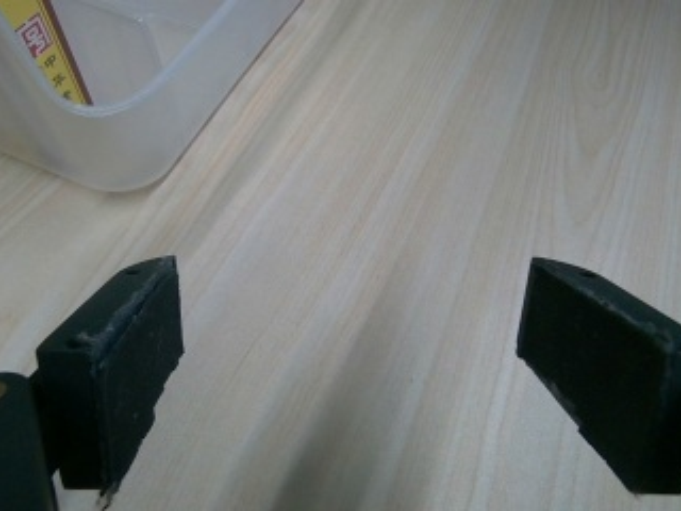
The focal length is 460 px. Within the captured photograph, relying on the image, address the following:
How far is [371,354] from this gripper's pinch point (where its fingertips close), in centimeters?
5.3

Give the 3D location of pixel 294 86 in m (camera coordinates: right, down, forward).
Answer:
(-0.022, -0.081, 0.221)

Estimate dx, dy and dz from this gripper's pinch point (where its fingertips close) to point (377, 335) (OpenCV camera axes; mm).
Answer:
(11, 20, 49)

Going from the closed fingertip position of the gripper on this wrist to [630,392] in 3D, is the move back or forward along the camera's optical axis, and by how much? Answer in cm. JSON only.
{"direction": "back", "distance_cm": 4.2}

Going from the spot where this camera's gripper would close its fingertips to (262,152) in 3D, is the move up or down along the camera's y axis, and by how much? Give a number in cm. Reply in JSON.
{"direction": "up", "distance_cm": 5.2}

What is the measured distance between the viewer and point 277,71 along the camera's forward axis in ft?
0.738

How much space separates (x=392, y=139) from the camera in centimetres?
21.1

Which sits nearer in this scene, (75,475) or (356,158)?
(75,475)

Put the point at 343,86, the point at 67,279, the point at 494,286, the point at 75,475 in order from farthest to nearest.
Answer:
the point at 343,86
the point at 494,286
the point at 67,279
the point at 75,475

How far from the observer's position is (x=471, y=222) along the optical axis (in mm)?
193

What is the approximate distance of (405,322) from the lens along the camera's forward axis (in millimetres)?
167

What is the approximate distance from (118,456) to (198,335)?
0.295 feet

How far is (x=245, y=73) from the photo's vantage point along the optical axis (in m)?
0.221

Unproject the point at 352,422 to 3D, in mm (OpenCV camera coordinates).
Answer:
(4, 53, 147)

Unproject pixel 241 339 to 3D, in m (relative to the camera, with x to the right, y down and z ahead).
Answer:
(-0.034, 0.029, 0.155)

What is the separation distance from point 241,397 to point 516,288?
0.109 meters

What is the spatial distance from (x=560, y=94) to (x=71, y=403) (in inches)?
10.07

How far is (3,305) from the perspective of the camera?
0.490 ft

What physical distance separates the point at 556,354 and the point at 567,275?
1.5 centimetres

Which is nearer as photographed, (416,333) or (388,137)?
(416,333)

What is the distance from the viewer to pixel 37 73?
114mm

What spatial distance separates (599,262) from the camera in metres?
0.191

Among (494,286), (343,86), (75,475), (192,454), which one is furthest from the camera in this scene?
(343,86)

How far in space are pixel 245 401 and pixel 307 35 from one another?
0.189 meters

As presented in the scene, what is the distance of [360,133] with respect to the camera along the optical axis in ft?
0.690

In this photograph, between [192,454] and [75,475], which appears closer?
[75,475]

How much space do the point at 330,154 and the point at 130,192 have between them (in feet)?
0.277
